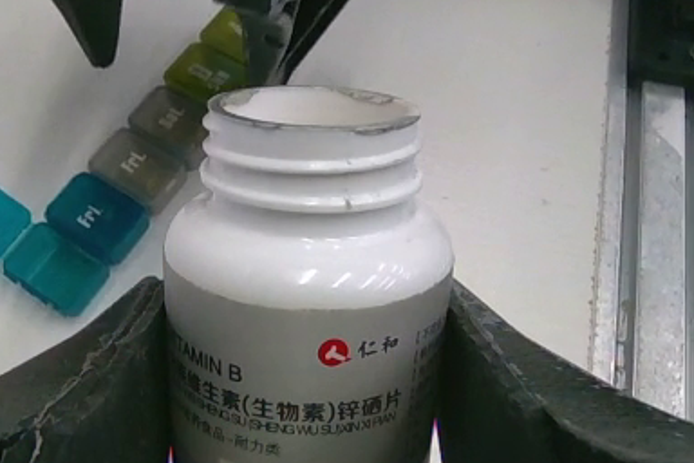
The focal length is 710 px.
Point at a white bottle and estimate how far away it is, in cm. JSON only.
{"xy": [309, 274], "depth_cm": 10.3}
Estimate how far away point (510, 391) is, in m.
0.087
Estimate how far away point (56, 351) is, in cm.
10.0
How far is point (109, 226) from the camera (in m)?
0.306
